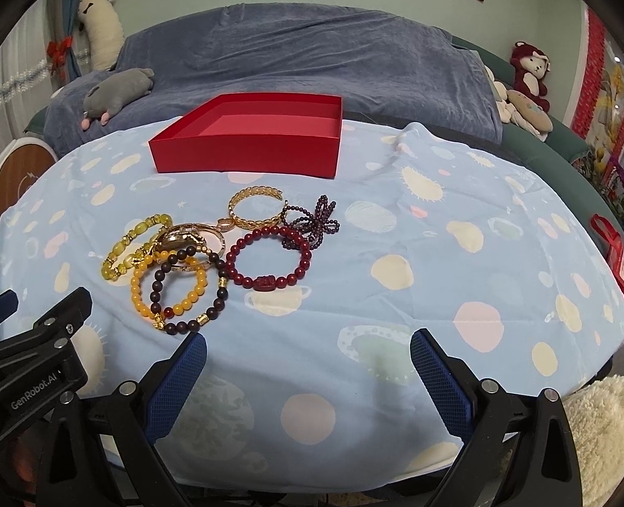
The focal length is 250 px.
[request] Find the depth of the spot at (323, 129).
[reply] About 15.7 in.
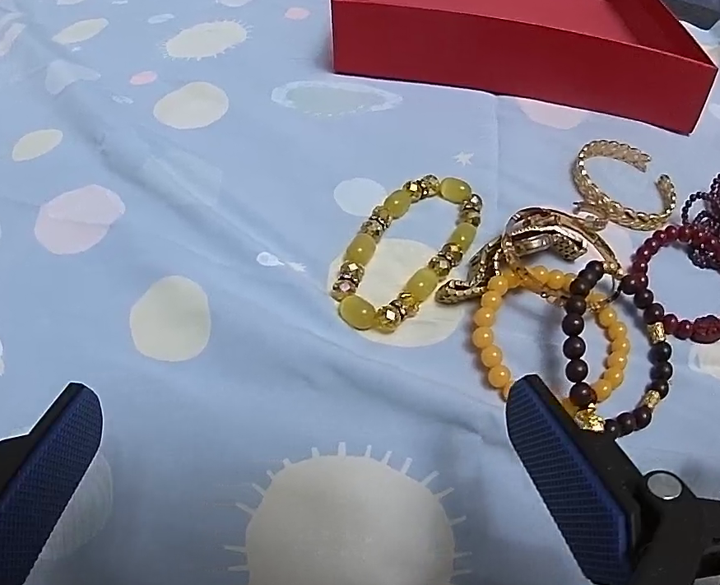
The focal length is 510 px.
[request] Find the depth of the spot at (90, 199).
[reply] About 8.6 in.
